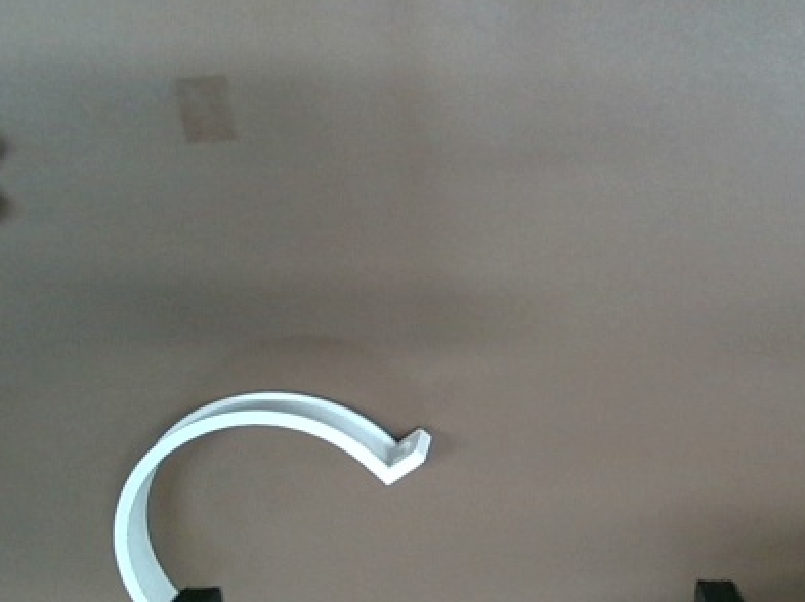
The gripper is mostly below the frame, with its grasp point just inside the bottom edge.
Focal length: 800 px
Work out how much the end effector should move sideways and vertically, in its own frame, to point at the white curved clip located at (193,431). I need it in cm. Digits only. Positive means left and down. +15.0, +2.3
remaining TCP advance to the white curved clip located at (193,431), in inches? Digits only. 9.0
